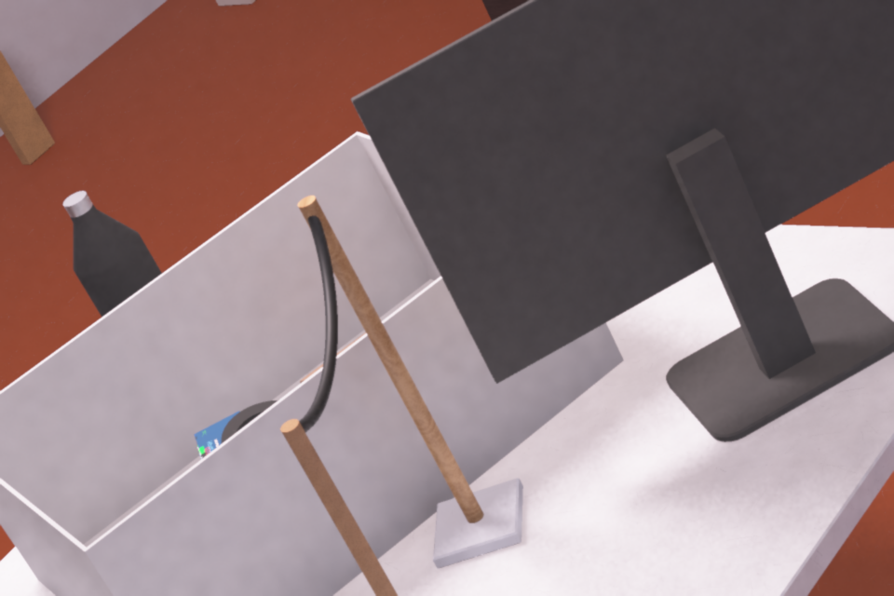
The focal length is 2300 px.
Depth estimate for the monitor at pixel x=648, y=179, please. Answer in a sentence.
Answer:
It's about 2.24 m away.
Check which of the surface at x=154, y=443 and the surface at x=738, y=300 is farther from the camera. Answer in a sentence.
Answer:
The farther one is the surface at x=154, y=443.
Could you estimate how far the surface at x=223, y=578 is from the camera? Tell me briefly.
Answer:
Roughly 2.29 m from the viewpoint.
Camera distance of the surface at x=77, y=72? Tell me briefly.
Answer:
About 5.77 m from the camera.
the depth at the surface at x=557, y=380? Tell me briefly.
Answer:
Somewhere near 2.46 m.
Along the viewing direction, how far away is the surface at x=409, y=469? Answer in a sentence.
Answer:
The surface at x=409, y=469 sits about 2.38 m away.
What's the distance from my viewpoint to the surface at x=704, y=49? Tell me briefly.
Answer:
Roughly 2.20 m.
